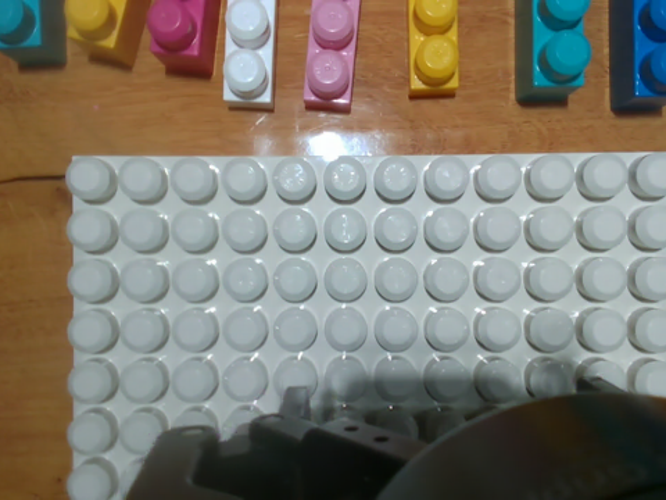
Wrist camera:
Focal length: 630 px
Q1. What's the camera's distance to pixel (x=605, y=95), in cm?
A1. 42.2cm

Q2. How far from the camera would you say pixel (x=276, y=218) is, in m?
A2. 0.388m

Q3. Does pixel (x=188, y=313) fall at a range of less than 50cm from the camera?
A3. yes

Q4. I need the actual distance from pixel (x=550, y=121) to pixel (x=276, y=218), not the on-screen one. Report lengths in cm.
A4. 19.5cm

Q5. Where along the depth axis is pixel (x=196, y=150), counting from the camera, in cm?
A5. 42.5cm

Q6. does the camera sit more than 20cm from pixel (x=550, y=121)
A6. yes

